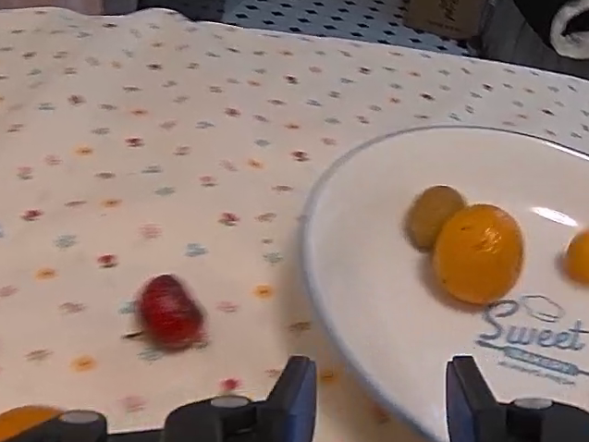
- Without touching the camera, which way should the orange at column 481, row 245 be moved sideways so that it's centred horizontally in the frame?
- Left.
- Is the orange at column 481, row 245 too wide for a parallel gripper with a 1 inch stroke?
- Yes.
